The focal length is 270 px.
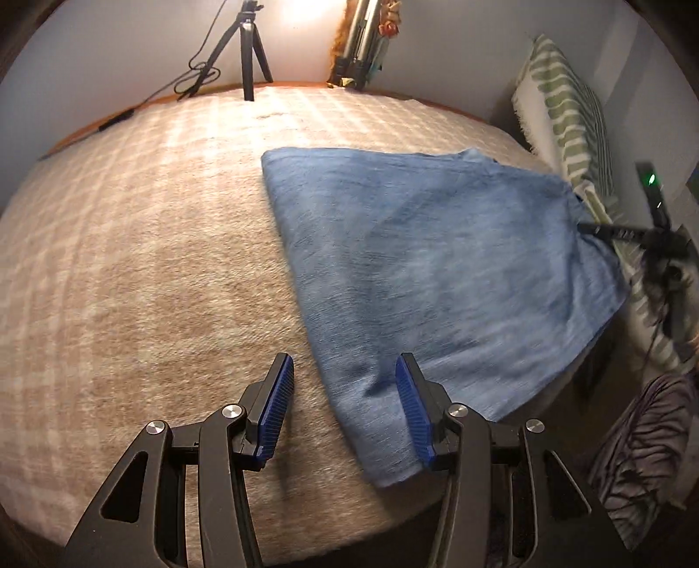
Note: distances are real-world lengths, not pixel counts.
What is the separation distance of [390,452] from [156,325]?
17.1 centimetres

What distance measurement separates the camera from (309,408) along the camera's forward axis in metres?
0.144

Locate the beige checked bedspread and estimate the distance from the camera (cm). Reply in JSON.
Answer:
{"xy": [153, 261], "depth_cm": 18.3}

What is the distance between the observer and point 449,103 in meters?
0.552

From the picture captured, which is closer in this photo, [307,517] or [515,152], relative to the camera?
[307,517]

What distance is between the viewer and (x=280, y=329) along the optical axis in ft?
0.565

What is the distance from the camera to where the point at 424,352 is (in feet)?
0.486

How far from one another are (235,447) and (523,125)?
3.041 feet

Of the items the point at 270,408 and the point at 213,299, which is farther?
the point at 213,299

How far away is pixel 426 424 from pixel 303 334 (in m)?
0.115

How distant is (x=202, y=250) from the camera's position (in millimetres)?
198

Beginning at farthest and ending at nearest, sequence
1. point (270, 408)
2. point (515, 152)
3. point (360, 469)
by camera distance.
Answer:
point (515, 152)
point (360, 469)
point (270, 408)

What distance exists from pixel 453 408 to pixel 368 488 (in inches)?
3.68

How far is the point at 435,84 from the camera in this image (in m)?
0.501

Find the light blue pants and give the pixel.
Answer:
[437, 271]

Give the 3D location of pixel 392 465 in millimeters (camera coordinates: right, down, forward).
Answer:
(23, 86, 111)

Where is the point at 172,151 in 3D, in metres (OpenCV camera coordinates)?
(-0.232, -0.184, 0.268)

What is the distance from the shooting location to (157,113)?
34.1cm

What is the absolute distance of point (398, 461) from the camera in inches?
4.38
